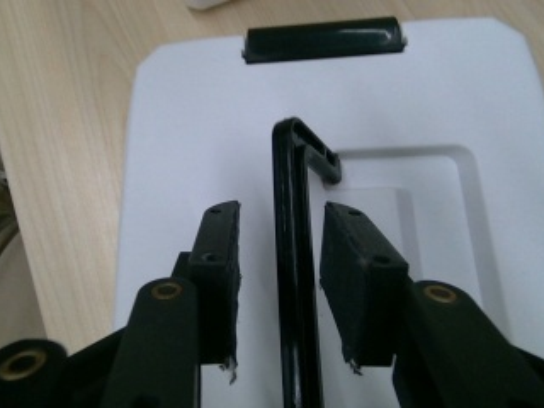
The camera's distance to the point at (383, 209) comes out to 144 millimeters.
The actual distance between the point at (383, 209) and the point at (169, 311) is close to 102 millimeters.
Measured from the camera, the farther of the point at (413, 104) and the point at (169, 311) is the point at (413, 104).
In this image, the depth of the point at (204, 186) is roughly 148 millimeters.
The photo places the point at (541, 230) at a depth of 141 millimeters.
Of the point at (308, 150) and the point at (498, 187), the more distant from the viewpoint is the point at (498, 187).
